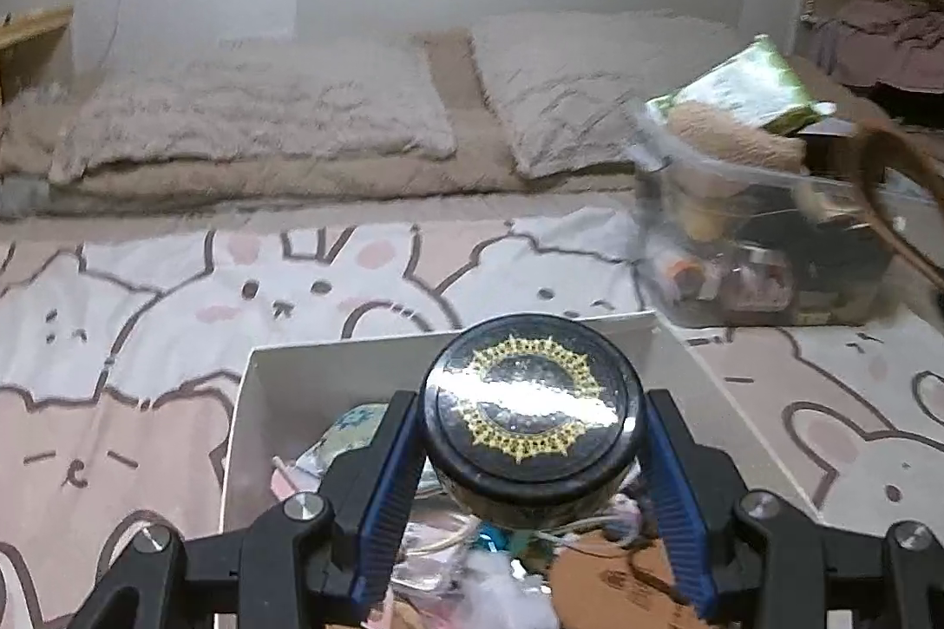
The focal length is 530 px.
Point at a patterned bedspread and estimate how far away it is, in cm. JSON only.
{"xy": [95, 364], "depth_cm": 39.8}
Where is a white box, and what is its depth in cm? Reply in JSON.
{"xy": [293, 392], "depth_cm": 34.8}
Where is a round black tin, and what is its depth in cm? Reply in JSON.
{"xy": [529, 408], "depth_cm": 10.7}
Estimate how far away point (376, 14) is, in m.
1.042
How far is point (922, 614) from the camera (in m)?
0.046
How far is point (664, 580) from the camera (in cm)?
24.5
